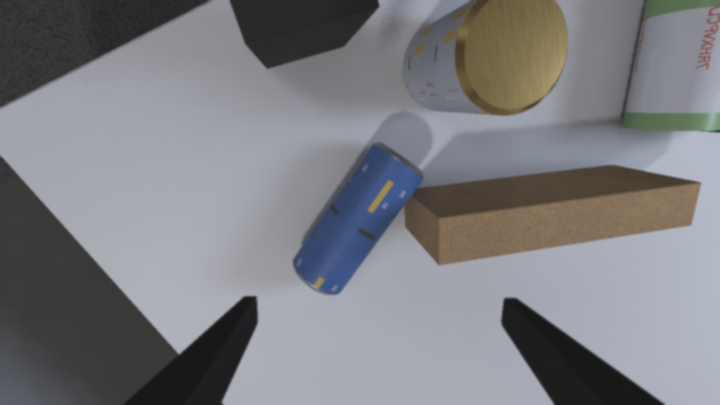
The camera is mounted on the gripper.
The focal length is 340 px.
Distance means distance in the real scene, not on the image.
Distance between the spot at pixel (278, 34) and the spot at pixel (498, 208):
19 centimeters
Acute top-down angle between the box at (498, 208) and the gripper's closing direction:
5°
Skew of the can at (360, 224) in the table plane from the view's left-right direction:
54°
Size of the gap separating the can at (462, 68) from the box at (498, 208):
7 centimeters
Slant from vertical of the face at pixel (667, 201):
90°
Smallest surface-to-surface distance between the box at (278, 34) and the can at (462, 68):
5 centimeters
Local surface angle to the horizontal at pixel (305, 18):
1°
